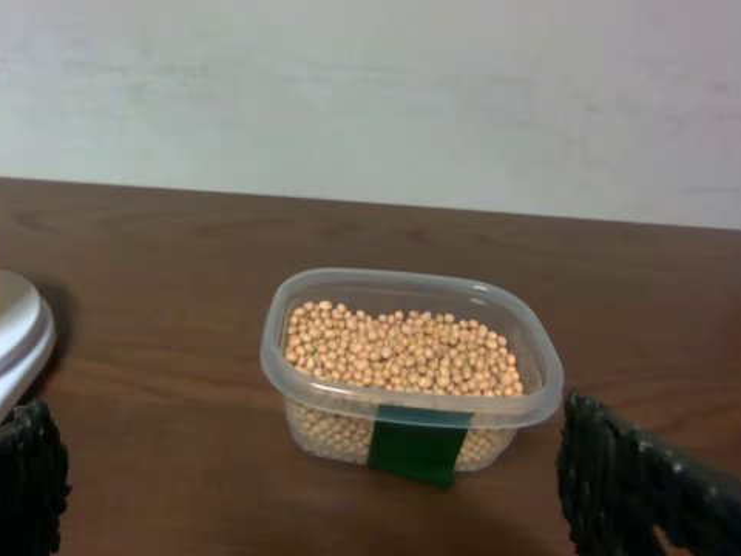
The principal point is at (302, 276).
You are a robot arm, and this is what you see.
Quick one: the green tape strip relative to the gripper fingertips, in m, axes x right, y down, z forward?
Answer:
0.059, 0.058, 0.173
